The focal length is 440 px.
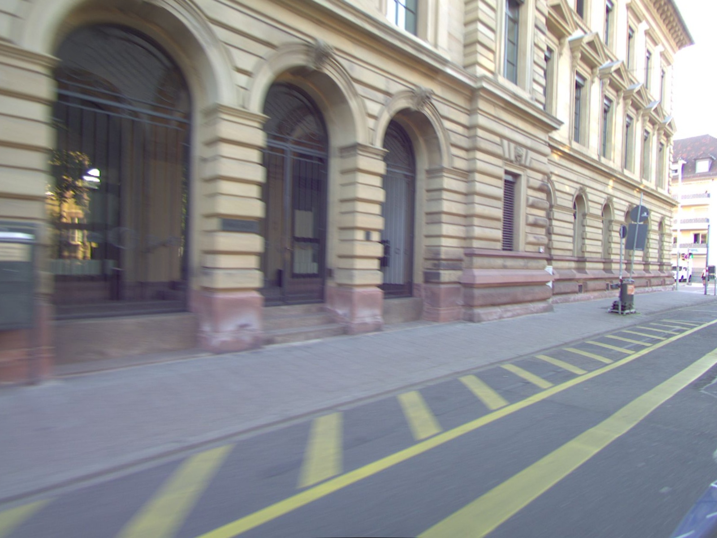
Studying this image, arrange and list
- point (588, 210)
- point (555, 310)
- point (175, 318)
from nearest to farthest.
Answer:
point (175, 318), point (555, 310), point (588, 210)

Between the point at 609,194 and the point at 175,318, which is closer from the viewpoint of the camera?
the point at 175,318

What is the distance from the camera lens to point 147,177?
9.26m

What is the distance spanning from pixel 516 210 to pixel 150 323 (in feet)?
33.7

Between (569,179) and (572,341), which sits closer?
(572,341)

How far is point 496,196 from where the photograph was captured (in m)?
11.7

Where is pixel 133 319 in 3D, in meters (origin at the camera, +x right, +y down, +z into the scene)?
(-3.15, 0.69, 6.31)

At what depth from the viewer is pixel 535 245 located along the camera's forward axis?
13255mm

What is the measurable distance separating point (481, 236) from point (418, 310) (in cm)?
247

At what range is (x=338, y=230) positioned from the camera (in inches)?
352

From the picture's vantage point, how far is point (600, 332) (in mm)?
10592

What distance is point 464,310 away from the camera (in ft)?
36.1

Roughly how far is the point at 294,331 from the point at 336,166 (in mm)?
3296

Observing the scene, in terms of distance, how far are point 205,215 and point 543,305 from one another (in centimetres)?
1026

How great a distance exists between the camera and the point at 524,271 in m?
12.5

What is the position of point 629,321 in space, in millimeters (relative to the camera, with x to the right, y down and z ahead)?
(7788, 1440, 12639)

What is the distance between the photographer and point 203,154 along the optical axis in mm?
6988

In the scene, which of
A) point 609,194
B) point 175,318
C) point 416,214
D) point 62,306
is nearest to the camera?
point 175,318

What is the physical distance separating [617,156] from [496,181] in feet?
44.0

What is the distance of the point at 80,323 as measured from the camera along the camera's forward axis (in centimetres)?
588

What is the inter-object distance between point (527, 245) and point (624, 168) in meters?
13.0

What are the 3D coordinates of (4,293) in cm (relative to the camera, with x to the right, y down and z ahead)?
(-362, 24, 464)

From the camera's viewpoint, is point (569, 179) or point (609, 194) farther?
point (609, 194)
